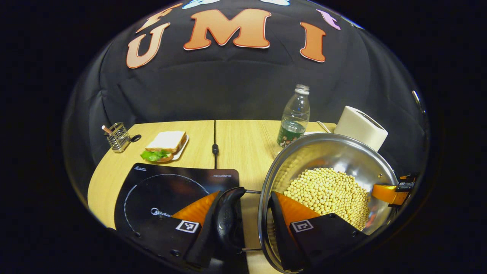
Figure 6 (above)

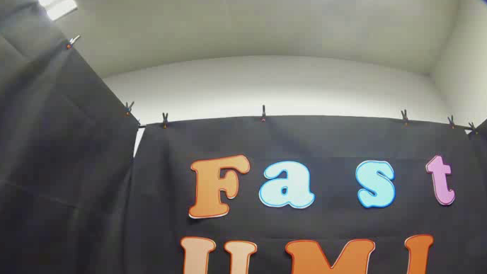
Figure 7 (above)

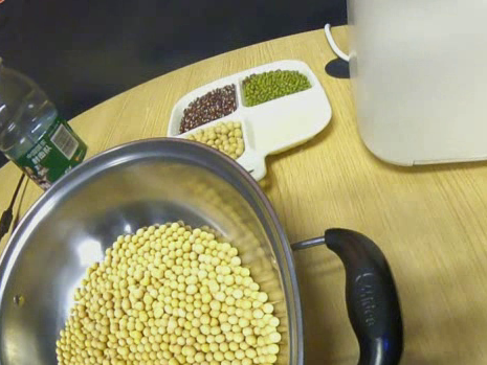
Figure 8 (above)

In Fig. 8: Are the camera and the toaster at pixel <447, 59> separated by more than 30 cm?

No.

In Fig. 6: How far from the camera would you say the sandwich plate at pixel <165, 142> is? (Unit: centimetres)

~12.7 cm.

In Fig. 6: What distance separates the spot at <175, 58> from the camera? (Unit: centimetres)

~15.7 cm.

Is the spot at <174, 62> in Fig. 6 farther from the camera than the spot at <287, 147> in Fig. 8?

No.

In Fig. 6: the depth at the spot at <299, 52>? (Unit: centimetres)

~18.5 cm.

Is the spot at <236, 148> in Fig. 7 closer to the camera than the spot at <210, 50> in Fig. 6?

No.

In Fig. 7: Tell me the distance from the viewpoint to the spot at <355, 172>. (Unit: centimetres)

~92.4 cm.

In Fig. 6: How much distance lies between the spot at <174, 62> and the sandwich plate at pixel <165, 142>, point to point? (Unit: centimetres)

~18.0 cm.

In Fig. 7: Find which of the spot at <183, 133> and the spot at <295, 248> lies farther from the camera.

The spot at <183, 133>.

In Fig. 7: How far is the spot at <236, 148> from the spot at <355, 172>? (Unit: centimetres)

~58.6 cm.

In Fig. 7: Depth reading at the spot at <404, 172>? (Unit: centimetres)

~87.5 cm.

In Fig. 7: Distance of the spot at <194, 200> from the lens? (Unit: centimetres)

~97.3 cm.

